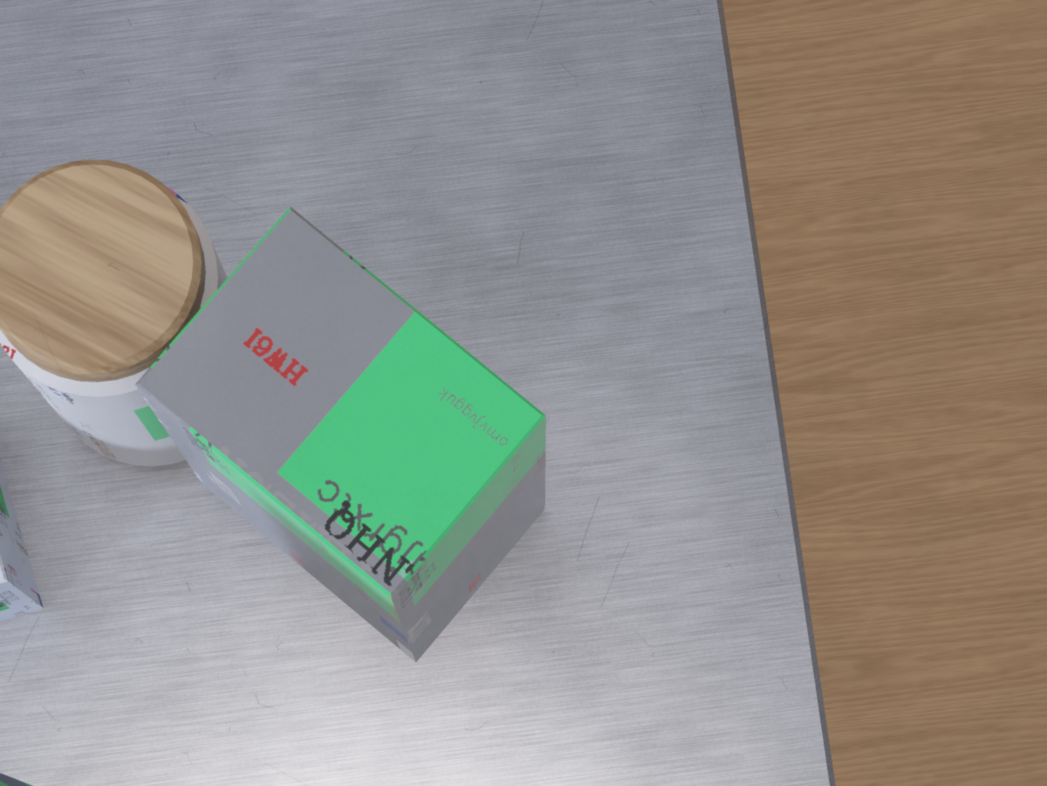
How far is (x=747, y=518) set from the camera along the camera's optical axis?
931mm

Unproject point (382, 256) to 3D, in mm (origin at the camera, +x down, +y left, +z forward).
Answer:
(-43, 44, 947)

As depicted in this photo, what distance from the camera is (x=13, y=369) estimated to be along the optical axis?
941 mm

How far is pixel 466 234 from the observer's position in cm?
94.9

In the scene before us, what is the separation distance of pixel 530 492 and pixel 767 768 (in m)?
0.123

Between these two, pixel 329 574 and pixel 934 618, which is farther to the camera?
pixel 934 618

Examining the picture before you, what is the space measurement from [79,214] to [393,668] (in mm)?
192

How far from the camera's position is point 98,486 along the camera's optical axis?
3.064ft

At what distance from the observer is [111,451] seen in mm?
912

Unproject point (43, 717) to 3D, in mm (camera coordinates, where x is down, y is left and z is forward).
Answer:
(99, 147, 920)

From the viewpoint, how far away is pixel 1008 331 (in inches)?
63.65

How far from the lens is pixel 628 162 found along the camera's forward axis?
0.953 m

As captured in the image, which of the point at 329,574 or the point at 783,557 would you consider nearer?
the point at 329,574

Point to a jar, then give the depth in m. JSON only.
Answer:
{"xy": [101, 296], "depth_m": 0.803}

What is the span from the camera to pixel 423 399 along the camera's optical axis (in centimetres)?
77.7

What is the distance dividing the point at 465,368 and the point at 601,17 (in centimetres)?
21.9

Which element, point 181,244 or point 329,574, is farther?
point 329,574

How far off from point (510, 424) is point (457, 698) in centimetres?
16.9
